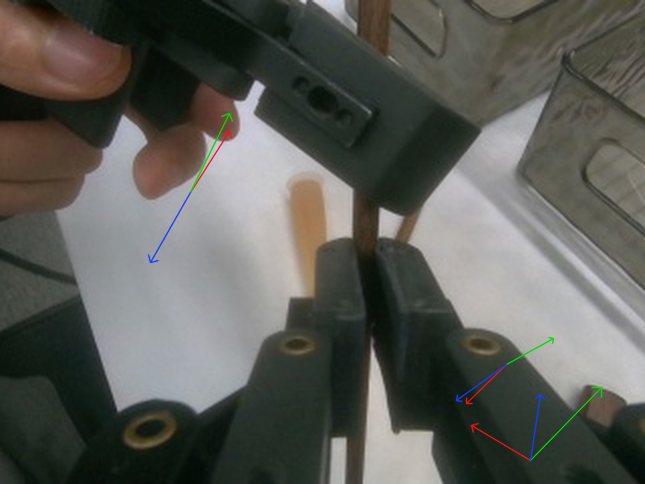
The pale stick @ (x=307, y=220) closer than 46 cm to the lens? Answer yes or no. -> yes
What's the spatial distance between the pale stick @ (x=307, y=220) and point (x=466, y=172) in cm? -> 9.7 cm
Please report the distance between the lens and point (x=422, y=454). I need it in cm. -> 18.7 cm
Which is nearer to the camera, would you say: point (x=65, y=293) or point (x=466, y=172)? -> point (x=466, y=172)
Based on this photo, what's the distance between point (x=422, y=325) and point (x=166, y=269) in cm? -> 20.1 cm
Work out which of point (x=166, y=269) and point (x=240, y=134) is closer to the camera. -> point (x=166, y=269)
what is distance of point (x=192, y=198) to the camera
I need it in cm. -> 26.1 cm
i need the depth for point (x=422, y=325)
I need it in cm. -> 6.7 cm
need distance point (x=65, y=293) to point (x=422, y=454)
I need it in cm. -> 97.5 cm
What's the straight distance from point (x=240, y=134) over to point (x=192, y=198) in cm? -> 5.4 cm
